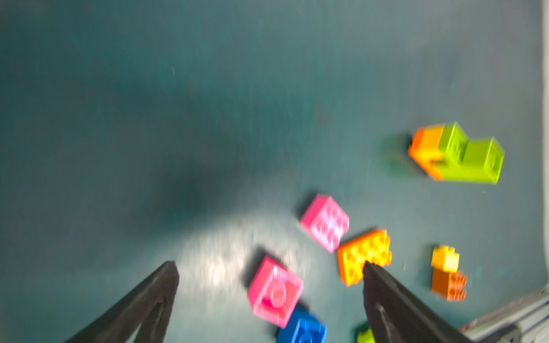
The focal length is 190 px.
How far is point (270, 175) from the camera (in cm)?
16.4
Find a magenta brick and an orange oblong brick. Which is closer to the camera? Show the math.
Magenta brick: at (324, 220), depth ≈ 16.6 cm
Orange oblong brick: at (367, 248), depth ≈ 19.4 cm
Depths: 16.6 < 19.4
Answer: magenta brick
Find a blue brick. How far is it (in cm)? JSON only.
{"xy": [304, 330], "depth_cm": 15.8}
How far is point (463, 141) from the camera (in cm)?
20.4
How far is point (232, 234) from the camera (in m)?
0.152
